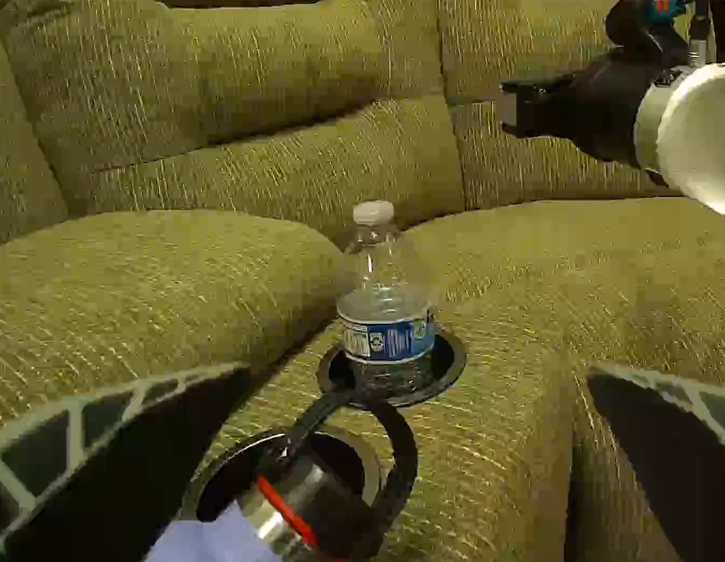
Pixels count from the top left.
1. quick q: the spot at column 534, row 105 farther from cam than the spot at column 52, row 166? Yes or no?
No
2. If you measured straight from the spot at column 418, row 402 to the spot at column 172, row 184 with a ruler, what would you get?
Approximately 18.9 in.
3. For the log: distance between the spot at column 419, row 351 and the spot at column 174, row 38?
~21.9 in
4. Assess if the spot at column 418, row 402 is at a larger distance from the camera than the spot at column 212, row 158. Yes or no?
No
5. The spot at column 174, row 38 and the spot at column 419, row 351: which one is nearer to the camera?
Should be the spot at column 419, row 351.
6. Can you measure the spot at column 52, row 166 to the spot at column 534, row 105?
Roughly 24.3 in in a straight line.
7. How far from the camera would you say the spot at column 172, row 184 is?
I'd estimate 26.5 in.
